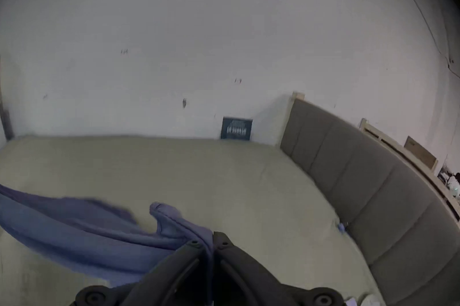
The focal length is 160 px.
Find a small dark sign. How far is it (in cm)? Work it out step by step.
Pixel: (234, 129)
Opposite edges: (221, 128), (250, 130)
Span in pixels = √((250 - 221)² + (130 - 128)²) = 29 px
True span ≈ 17.3 cm
Distance = focal length · true span / span in pixels = 160 · 17.3 / 29 = 95.4 cm
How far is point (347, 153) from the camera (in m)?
0.43
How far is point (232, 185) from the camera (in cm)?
55.9
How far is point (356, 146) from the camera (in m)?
0.40
